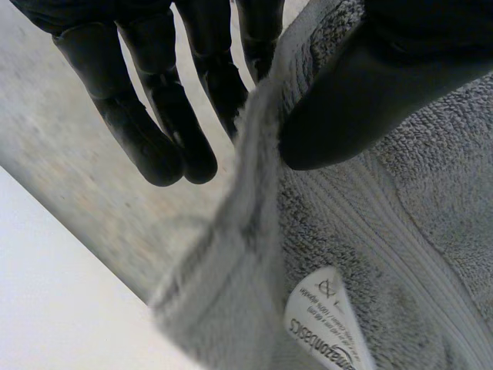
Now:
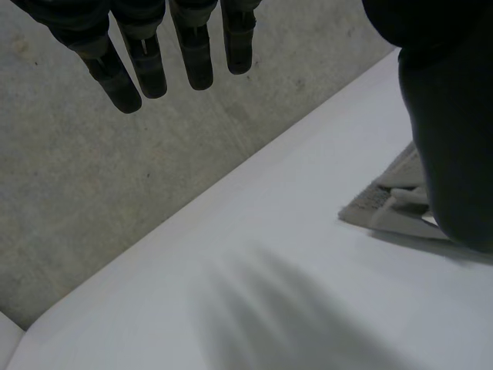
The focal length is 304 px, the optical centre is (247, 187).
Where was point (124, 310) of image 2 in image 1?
out of view
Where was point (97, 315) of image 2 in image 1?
out of view
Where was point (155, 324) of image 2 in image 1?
out of view
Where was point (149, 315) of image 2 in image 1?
out of view
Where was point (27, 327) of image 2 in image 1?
out of view
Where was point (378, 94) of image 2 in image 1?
out of view
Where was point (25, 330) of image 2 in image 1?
out of view
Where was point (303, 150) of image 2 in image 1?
out of view
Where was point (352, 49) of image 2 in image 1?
out of view
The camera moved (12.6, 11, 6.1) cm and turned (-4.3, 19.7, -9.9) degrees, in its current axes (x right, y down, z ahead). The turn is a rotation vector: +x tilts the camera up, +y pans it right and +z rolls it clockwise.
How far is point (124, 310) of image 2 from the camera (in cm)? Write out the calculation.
In image 1: out of view, so can't triangulate
Estimated depth ≈ 39.9 cm
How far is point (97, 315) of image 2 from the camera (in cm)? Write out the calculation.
In image 1: out of view, so can't triangulate
Estimated depth ≈ 43.2 cm
